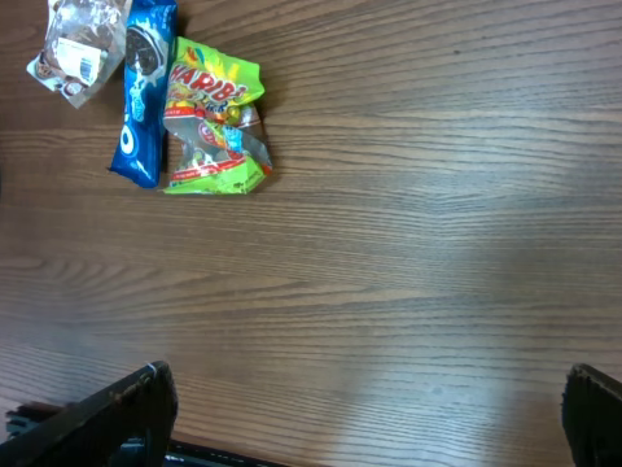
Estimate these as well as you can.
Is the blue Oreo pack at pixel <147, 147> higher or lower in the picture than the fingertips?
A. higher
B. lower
A.
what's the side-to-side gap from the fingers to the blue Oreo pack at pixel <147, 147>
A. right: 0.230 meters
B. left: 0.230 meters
B.
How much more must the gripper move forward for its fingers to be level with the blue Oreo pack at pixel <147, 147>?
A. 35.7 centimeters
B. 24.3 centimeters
A.
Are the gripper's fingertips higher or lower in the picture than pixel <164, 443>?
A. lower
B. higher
B.
